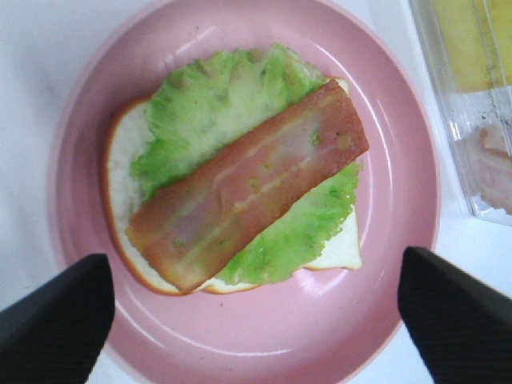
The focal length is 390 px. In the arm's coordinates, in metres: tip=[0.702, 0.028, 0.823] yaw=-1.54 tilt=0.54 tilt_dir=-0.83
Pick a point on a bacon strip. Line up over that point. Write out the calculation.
Bacon strip: pixel (202, 219)
Going straight down, the gripper lands at: (195, 241)
Error right in the image ≈ 0.002 m
Error up in the image ≈ 0.010 m
Image right, in the arm's axes = (cos(yaw), sin(yaw)) = (cos(-1.54), sin(-1.54)) = (0.031, -1.000)
Image up, in the arm's axes = (-sin(yaw), cos(yaw)) = (1.000, 0.031)
Move = error right × image right + error up × image up = 0.002 × (0.031, -1.000) + 0.010 × (1.000, 0.031) = (0.010, -0.002) m
New position = tip + move = (0.702, 0.028) + (0.010, -0.002) = (0.712, 0.026) m
Distance to move = √(0.010² + (-0.002)²) = 0.010 m
Lined up to begin with (within 0.02 m)? 0.010 < 0.02, so yes
